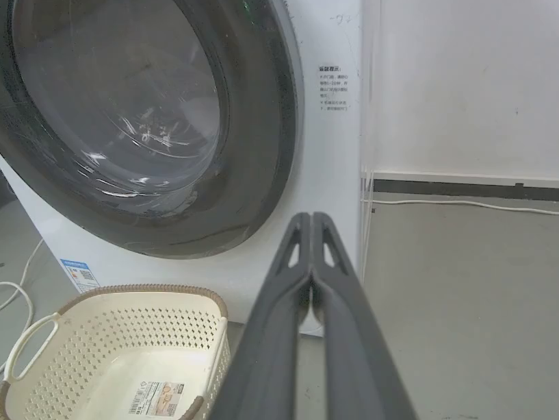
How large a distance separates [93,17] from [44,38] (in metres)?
0.09

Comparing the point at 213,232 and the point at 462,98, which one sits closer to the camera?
the point at 213,232

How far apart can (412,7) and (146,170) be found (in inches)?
25.52

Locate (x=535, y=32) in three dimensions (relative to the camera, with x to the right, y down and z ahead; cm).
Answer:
(54.9, -38.1, 65.8)

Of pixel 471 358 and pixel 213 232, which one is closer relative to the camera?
pixel 213 232

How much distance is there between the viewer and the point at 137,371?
2.052 feet

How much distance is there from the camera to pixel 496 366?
540 millimetres

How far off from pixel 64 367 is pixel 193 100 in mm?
484

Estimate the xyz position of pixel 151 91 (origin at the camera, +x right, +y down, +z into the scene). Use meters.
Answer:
(-0.173, -0.161, 0.462)

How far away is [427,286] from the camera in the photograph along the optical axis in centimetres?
69.7

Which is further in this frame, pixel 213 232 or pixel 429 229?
pixel 429 229

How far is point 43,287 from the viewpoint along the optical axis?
853mm

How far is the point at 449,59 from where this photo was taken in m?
0.73

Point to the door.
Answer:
(257, 96)

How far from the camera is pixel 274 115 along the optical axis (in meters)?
0.32

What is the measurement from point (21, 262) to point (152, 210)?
2.387ft

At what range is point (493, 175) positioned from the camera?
0.85 m

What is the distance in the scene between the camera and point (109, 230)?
52.3 cm
